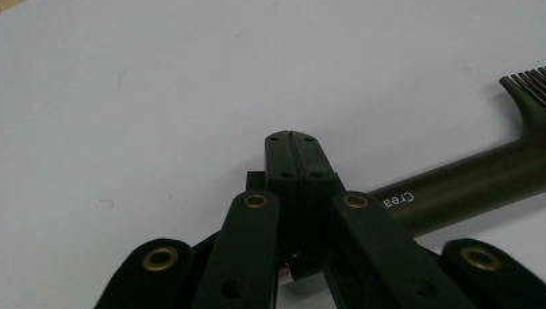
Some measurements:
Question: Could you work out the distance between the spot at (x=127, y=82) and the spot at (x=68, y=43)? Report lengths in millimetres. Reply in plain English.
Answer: Going straight from the spot at (x=127, y=82) to the spot at (x=68, y=43) covers 66 millimetres.

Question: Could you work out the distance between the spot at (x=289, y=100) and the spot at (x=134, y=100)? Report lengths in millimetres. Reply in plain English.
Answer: Going straight from the spot at (x=289, y=100) to the spot at (x=134, y=100) covers 84 millimetres.

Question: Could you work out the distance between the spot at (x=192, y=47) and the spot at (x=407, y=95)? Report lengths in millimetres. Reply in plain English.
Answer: Going straight from the spot at (x=192, y=47) to the spot at (x=407, y=95) covers 115 millimetres.

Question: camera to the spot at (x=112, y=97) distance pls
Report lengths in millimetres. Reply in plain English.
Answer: The spot at (x=112, y=97) lies at roughly 158 millimetres from the camera.

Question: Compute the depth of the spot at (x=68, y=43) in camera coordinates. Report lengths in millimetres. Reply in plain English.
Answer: The spot at (x=68, y=43) has a depth from the camera of 187 millimetres.

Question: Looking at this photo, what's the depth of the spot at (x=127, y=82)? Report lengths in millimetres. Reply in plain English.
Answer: The distance from the camera to the spot at (x=127, y=82) is 162 millimetres.

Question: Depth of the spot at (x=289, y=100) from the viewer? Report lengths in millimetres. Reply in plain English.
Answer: The estimated depth of the spot at (x=289, y=100) from the camera is 137 millimetres.

